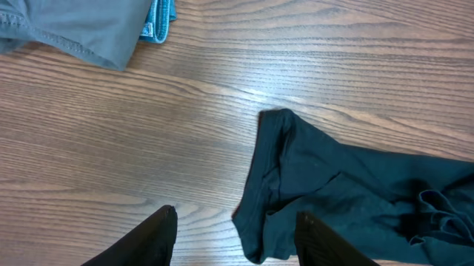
The range from the camera to the cloth @ <392, 199> is three hundred thirty-three millimetres.
For the fingers to line up with the cloth @ <392, 199>, the hand should shift two hundred sixteen millimetres right.
